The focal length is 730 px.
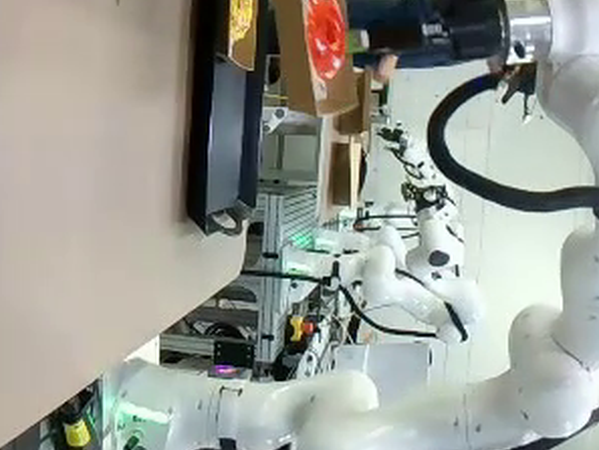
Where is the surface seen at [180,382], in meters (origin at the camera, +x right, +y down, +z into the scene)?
(-0.182, 0.243, 1.101)

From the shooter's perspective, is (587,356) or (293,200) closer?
(587,356)

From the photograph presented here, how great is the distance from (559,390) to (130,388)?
634 millimetres

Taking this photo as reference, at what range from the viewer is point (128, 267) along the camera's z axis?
726 millimetres

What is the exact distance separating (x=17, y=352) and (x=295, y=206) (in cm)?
252.7

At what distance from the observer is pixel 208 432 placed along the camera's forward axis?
1.071 meters

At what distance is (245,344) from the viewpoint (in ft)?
9.059

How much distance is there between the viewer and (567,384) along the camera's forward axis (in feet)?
2.706

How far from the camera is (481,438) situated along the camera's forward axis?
92.7cm

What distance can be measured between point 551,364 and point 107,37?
2.019 ft

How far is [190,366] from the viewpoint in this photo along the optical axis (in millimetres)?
2777

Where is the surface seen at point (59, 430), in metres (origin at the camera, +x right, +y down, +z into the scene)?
(-0.307, 0.265, 0.880)

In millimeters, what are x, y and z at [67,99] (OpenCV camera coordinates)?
(-187, -103, 566)

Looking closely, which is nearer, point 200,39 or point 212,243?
point 200,39

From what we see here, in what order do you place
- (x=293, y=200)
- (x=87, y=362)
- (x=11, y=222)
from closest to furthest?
(x=11, y=222) → (x=87, y=362) → (x=293, y=200)

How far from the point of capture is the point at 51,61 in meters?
0.534

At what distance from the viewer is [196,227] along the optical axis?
953 millimetres

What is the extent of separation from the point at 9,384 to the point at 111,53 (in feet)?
1.039

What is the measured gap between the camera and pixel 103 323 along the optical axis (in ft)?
2.208

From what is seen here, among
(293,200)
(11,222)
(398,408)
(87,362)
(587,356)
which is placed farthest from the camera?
(293,200)

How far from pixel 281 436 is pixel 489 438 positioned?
323 millimetres

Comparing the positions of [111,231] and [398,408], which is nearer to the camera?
[111,231]

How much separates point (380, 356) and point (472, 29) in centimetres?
217.8
